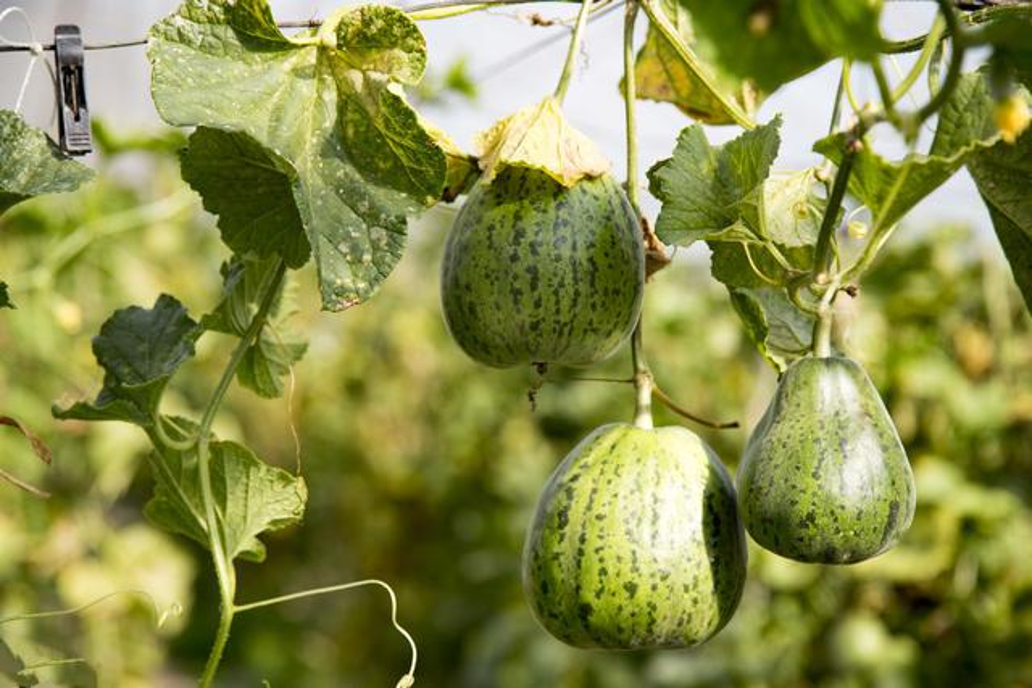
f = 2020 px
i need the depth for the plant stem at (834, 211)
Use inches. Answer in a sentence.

The depth of the plant stem at (834, 211) is 41.2in.

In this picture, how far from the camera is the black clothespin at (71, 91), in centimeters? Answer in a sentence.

Looking through the camera, the black clothespin at (71, 91) is about 118.6cm away.

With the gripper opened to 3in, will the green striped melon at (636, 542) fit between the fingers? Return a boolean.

false

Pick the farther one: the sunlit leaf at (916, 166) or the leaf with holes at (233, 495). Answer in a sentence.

As for the sunlit leaf at (916, 166) and the leaf with holes at (233, 495), the farther away is the leaf with holes.

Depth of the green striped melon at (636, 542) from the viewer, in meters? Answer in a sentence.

Looking through the camera, the green striped melon at (636, 542) is about 1.177m away.

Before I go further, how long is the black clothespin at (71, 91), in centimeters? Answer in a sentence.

Measured end to end, the black clothespin at (71, 91) is approximately 7.6cm.

